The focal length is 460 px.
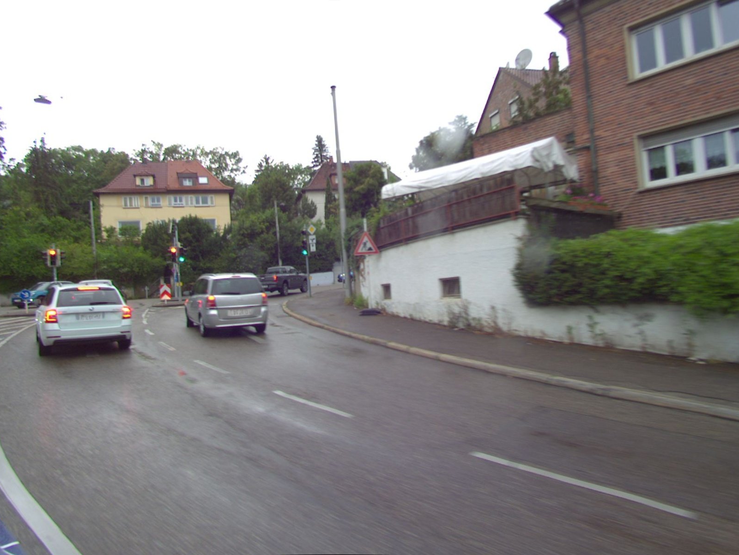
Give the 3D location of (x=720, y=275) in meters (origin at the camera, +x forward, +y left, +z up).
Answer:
(6.84, -4.91, 0.03)

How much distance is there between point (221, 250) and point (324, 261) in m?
10.8

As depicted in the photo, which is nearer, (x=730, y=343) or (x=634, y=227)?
(x=730, y=343)

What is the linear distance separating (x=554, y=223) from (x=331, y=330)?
6.60 metres

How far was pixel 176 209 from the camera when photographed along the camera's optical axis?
5451 cm

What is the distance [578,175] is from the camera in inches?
543

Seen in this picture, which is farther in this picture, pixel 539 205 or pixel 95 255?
pixel 95 255

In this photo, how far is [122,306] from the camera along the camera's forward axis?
919 centimetres

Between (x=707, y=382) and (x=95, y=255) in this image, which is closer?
(x=707, y=382)

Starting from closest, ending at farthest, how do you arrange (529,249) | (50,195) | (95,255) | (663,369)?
(663,369)
(529,249)
(95,255)
(50,195)

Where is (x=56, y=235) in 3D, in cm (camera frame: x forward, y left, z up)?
(4725, 3372, 443)

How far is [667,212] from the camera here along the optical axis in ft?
40.3

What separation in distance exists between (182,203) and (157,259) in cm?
1228

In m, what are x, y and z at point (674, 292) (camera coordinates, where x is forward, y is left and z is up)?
(7.50, -4.71, -0.23)

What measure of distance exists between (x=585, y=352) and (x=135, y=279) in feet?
146

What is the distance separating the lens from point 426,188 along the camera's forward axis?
1348 centimetres

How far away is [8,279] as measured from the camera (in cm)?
3789

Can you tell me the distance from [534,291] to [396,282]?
5033 millimetres

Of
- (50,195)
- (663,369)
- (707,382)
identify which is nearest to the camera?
(707,382)

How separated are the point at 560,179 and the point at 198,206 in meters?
52.9

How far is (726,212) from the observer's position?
11.5 metres

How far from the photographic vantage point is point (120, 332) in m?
8.94

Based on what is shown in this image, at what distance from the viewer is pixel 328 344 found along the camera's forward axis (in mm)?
11447
